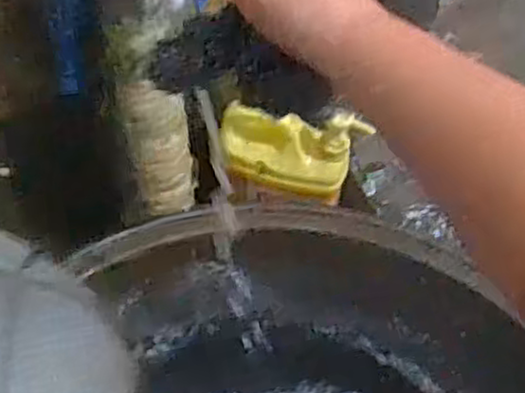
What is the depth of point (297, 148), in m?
0.76
